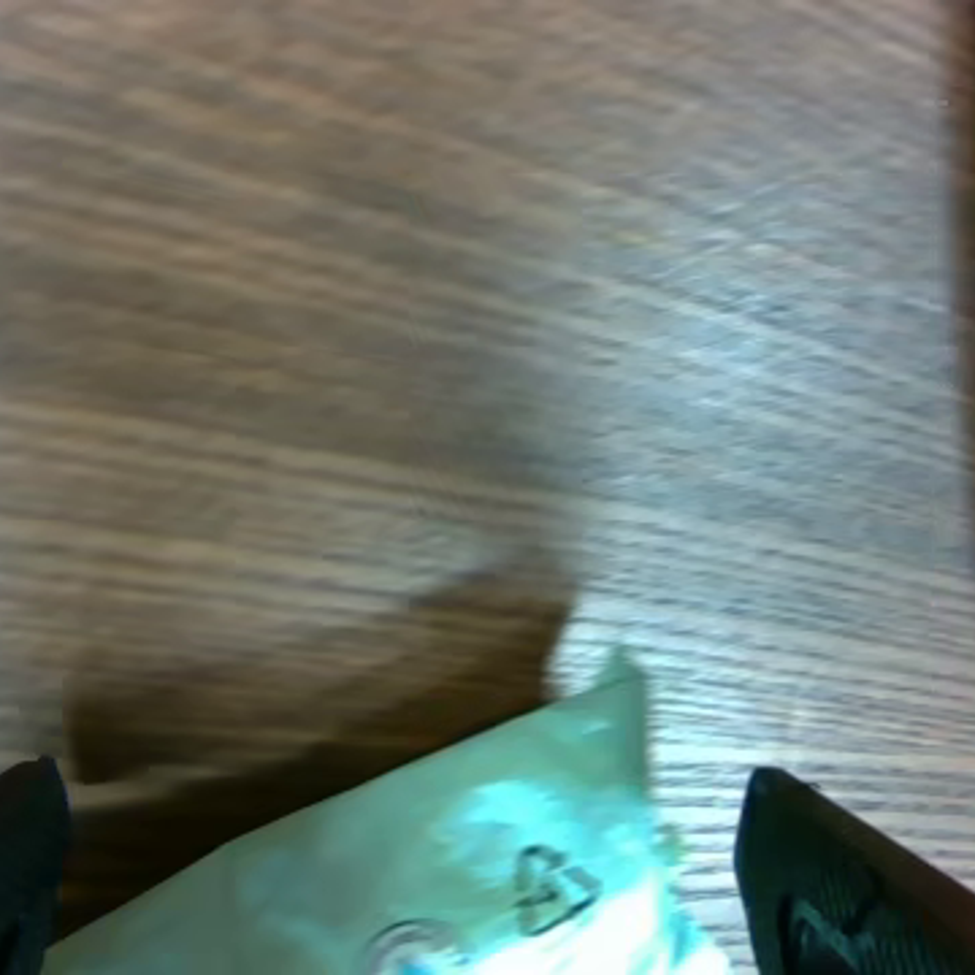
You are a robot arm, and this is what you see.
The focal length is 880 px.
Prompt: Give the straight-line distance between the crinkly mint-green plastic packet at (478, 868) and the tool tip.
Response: The gap is 0.4 in.

